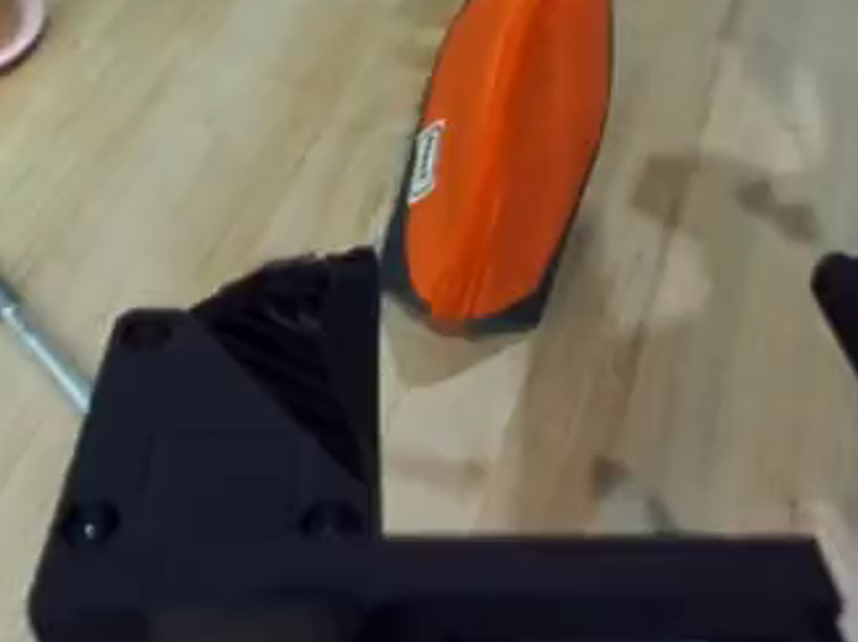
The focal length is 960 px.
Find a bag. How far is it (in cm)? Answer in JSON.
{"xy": [509, 114], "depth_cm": 38.2}
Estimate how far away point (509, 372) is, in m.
0.422
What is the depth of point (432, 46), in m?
0.525
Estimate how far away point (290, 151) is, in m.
0.483
